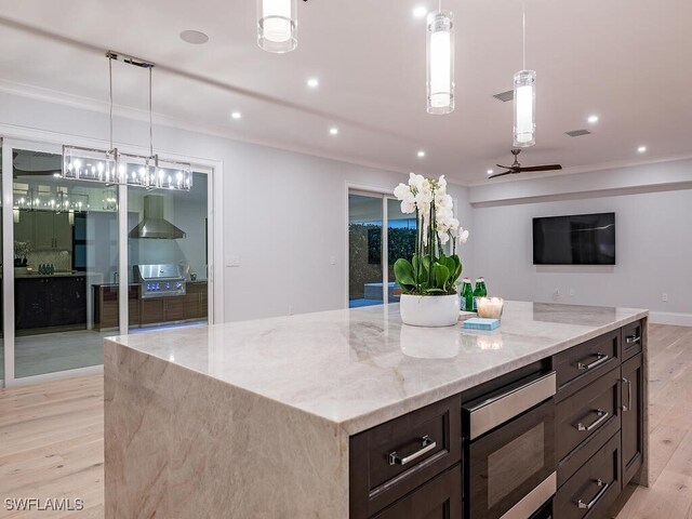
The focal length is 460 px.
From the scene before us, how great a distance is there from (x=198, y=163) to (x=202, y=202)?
434 millimetres

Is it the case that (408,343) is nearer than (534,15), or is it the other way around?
(408,343)

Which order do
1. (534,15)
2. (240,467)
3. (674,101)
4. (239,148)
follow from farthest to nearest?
(239,148), (674,101), (534,15), (240,467)

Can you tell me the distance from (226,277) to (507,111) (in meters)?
3.54

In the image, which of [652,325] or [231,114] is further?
[652,325]

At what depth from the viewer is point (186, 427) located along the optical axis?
1.19 metres

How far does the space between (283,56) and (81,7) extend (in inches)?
50.7

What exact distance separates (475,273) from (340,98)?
598cm

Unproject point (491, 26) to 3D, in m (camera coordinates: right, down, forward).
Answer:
(0.93, -1.50, 2.94)

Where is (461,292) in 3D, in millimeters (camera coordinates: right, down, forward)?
(607, 174, 2418)

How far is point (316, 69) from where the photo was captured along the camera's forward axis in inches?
142

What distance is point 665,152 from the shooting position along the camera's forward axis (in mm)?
6582

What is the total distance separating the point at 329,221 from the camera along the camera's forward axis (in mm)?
6473

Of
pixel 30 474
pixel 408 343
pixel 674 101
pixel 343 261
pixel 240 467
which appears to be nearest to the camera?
pixel 240 467

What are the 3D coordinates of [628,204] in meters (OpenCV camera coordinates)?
(4.59, -0.89, 7.44)

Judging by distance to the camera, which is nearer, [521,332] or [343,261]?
[521,332]

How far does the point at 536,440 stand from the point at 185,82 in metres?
3.75

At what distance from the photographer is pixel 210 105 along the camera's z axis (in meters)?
4.43

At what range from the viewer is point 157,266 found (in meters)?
4.89

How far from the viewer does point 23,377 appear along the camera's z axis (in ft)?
13.3

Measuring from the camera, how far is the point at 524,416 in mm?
1322

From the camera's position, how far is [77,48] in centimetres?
323

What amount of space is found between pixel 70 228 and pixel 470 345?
13.8 feet
